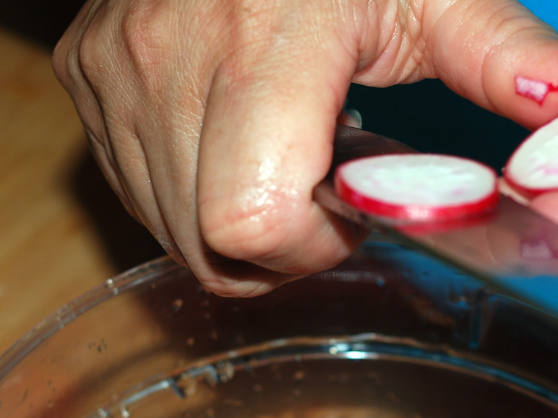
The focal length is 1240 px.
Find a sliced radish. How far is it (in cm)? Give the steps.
Position in the image: (418, 185)
Endpoints: (335, 182), (496, 190)
Apparent span = sqrt((496 - 335)**2 + (190 - 182)**2) = 161 px
True span ~ 3.2 cm
Distance = focal length * true span / apparent span = 1240 * 3.2 / 161 = 24.6 cm
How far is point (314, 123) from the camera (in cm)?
25.8
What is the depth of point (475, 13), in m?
0.293
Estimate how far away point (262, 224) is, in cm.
26.0
